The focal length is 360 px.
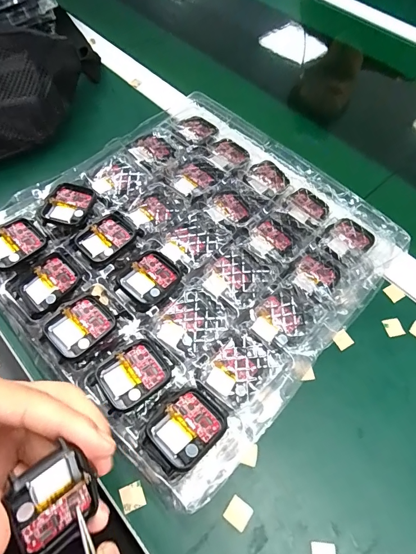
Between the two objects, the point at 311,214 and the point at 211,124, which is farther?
the point at 211,124

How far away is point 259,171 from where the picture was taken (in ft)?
1.170

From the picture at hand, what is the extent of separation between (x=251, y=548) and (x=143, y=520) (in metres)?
0.073

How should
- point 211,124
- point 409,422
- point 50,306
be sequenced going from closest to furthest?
point 50,306 → point 409,422 → point 211,124

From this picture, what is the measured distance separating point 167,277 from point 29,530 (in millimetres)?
168

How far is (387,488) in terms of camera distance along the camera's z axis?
0.909ft

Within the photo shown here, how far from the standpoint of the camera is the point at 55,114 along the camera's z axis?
38.8 cm

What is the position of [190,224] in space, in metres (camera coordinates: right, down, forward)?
(-0.015, -0.046, 0.313)

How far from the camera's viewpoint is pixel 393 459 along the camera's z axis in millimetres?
286

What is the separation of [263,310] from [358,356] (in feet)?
0.340

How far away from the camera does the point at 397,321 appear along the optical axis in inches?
13.39

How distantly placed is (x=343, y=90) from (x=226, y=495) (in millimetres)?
1132

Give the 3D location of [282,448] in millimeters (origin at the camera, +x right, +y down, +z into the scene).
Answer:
(55, 127, 284)

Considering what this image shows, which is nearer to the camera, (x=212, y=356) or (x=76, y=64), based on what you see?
(x=212, y=356)

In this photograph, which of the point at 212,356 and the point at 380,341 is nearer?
the point at 212,356

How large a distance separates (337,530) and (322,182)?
0.914 ft

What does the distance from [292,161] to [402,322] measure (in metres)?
0.184

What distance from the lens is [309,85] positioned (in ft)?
3.619

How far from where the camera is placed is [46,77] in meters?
0.368

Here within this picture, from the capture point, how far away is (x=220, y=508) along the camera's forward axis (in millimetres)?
264

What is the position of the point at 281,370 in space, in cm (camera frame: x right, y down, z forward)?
(5.1, 6.5, 26.4)

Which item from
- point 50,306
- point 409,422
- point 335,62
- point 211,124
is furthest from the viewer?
point 335,62

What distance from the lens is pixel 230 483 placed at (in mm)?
271
